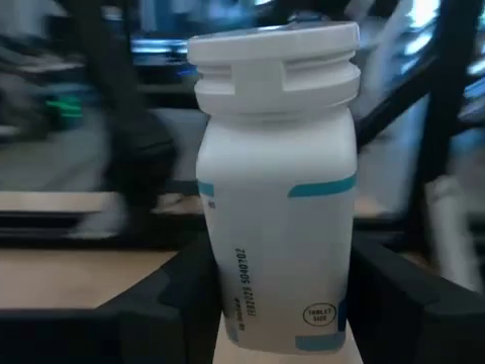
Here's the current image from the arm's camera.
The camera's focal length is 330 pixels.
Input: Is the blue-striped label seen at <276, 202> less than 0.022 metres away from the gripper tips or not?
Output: no
